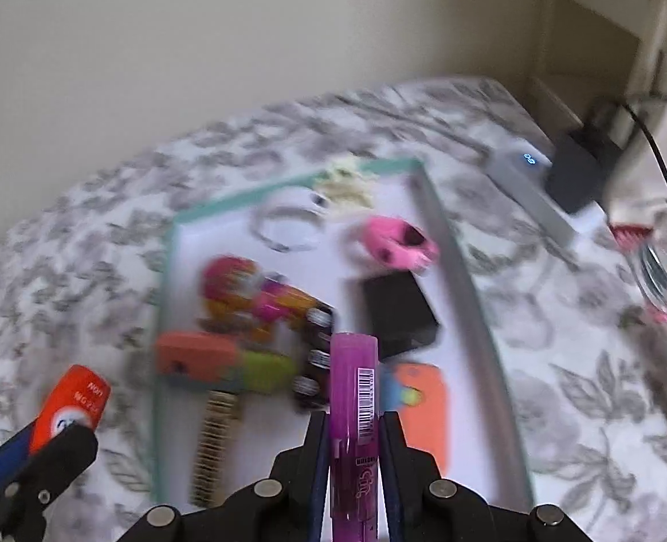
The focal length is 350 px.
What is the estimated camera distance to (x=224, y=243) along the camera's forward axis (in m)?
0.309

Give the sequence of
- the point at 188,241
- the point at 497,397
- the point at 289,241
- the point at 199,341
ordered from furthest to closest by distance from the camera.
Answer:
the point at 188,241
the point at 289,241
the point at 199,341
the point at 497,397

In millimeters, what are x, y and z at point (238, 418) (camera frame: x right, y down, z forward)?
(-65, 96, 215)

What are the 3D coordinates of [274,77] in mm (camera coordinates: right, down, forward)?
(-81, -269, 429)

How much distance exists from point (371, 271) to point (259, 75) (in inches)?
13.36

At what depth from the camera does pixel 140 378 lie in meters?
0.254

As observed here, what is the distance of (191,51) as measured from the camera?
0.379 m

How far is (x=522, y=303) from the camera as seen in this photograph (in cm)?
23.4

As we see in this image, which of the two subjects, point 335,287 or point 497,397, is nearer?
point 497,397

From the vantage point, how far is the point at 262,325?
223 millimetres

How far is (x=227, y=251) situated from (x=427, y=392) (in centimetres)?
20.6

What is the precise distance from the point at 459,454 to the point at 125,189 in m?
0.480

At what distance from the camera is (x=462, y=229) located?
27.9 cm

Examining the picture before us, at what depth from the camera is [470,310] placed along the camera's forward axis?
0.741ft

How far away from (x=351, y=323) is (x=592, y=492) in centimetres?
21.0

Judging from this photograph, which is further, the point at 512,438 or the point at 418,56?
the point at 418,56

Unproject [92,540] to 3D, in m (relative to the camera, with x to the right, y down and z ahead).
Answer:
(-0.210, 0.210, 0.176)

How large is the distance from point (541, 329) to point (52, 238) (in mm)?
610

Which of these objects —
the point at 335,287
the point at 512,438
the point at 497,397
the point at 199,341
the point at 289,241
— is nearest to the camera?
the point at 512,438

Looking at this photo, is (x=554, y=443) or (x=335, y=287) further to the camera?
(x=335, y=287)

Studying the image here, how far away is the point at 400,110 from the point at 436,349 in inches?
11.73

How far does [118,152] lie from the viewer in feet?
1.510

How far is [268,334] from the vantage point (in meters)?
0.222
